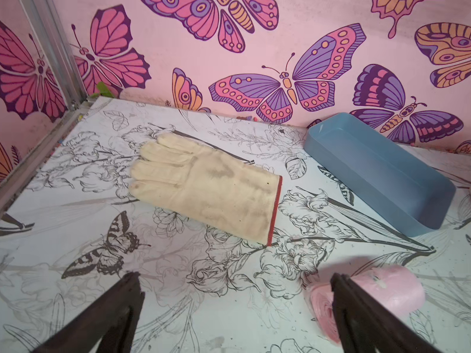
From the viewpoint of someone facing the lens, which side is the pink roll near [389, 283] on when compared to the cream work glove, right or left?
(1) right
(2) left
2
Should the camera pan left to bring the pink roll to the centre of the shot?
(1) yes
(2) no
2
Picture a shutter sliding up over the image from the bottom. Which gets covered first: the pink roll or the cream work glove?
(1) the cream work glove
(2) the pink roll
2
